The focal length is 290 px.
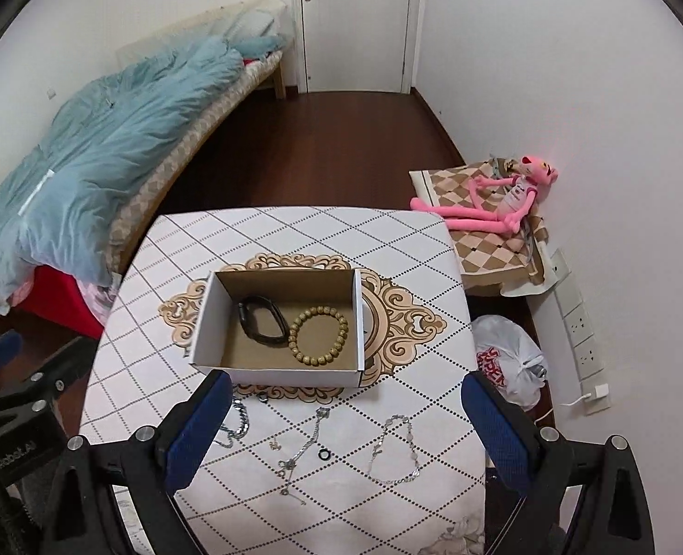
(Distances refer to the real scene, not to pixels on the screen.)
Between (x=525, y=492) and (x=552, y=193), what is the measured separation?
862 millimetres

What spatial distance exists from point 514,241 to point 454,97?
102.7cm

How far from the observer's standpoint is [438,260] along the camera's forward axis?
1.396 feet

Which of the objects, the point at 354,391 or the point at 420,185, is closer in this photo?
the point at 354,391

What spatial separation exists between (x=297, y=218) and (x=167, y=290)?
0.251 metres

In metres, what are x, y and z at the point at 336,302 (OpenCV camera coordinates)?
(-0.007, 0.033, 0.380)

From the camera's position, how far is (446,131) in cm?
147.8

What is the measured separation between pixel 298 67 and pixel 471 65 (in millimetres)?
1503

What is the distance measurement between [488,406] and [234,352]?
32.5cm

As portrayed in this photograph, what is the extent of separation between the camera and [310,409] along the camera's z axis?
0.304 m

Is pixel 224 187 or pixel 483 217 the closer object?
pixel 483 217

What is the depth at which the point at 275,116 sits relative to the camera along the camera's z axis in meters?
1.791

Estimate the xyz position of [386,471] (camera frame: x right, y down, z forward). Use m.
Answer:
(0.049, 0.212, 0.260)

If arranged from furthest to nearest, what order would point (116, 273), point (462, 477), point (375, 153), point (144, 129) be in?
point (375, 153) → point (144, 129) → point (116, 273) → point (462, 477)

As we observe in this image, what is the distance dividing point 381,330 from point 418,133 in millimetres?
1646

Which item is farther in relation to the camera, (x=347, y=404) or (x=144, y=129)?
(x=144, y=129)

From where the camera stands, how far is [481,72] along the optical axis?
905mm

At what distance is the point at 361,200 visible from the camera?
1.207m

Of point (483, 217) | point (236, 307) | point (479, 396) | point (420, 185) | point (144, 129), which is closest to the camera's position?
point (479, 396)

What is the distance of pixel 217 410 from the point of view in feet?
0.296

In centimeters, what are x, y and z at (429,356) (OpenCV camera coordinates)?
(11.0, 9.9, 33.9)

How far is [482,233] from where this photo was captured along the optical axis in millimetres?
772

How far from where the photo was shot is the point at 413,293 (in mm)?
394
